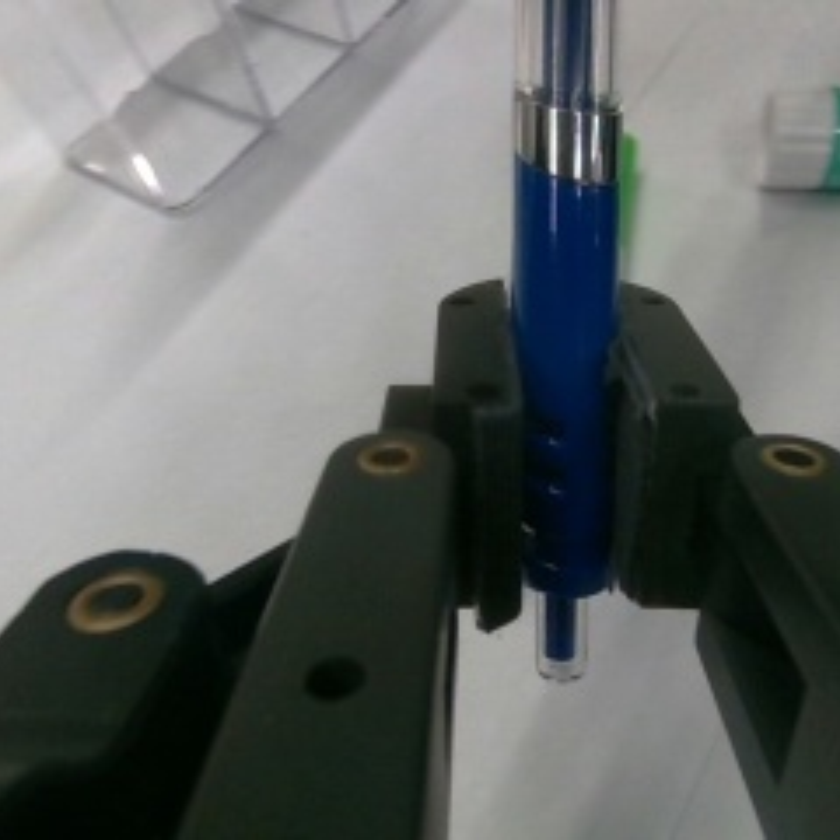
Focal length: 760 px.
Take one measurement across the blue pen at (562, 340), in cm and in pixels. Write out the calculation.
True span: about 1.2 cm
Edge pixels: (515, 339), (609, 341)
Span in the image = sqrt((609 - 515)^2 + (341 - 339)^2) = 94 px
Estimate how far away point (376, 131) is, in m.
0.233
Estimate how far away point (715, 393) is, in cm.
8.8
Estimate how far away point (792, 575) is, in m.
0.065
